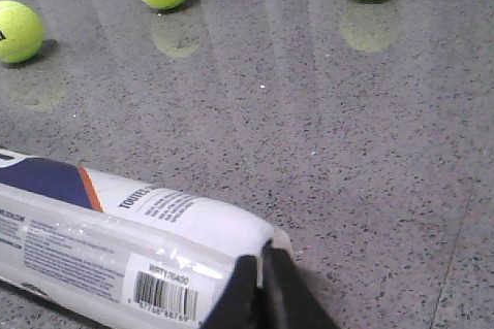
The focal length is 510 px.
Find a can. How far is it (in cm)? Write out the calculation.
Position in the image: (136, 256)
Edge pixels: (66, 307), (124, 178)
Size in the image = √((124 - 66)² + (307 - 178)²) = 141 px
True size ≈ 6.9 cm
Distance = focal length × true size / size in the image = 510 × 6.9 / 141 = 25.0 cm
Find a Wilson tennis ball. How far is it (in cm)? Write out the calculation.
Position in the image: (10, 29)
Edge pixels: (9, 0), (9, 62)
Size in the image = 62 - 0 = 62 px
True size ≈ 6.5 cm
Distance = focal length × true size / size in the image = 510 × 6.5 / 62 = 53.5 cm
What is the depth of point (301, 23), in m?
0.536
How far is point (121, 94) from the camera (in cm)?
48.1
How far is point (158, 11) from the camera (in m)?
0.622
